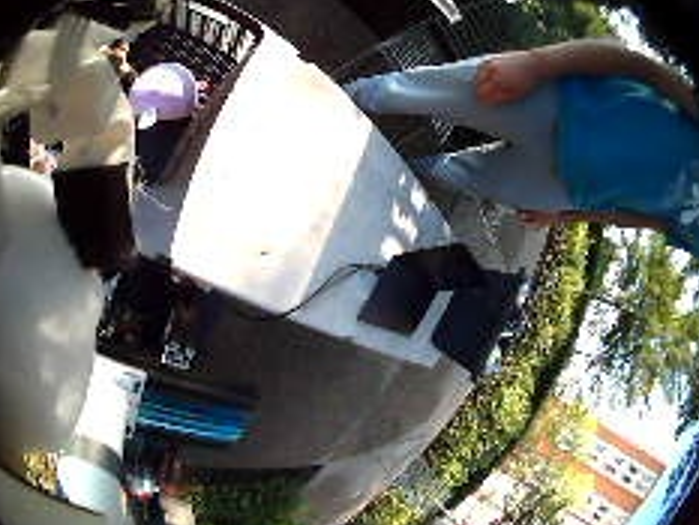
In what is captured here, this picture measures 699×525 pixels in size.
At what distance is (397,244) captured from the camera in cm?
75.1

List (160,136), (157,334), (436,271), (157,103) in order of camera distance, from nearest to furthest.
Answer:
(157,103) < (160,136) < (157,334) < (436,271)

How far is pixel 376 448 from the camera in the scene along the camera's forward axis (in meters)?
2.144

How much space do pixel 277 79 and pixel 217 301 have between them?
2.119ft

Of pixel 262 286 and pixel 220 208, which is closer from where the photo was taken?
pixel 220 208

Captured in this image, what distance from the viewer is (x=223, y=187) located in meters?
0.425

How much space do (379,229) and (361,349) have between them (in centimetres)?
107.6

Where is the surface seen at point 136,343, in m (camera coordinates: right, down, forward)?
(-0.521, 0.196, 0.389)

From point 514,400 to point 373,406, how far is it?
125.30 inches

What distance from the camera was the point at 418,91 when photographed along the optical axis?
0.532m

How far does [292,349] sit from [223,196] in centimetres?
100.0

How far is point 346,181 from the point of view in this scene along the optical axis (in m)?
0.587

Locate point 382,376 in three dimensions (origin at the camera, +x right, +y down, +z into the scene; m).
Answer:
(0.283, 0.932, 1.735)

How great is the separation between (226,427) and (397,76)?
1.025 meters

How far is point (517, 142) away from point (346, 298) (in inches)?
25.26

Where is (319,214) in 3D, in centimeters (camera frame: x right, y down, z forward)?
(-7.5, -12.2, 56.6)

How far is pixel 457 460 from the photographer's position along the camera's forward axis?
9.591 feet

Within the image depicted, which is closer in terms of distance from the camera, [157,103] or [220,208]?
[157,103]

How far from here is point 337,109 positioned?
52.1 cm

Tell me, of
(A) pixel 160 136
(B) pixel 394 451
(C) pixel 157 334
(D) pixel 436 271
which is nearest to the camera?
(A) pixel 160 136

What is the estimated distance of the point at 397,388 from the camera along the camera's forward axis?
1.928m

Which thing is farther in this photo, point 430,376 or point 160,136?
point 430,376

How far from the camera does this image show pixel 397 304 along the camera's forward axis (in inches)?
31.98
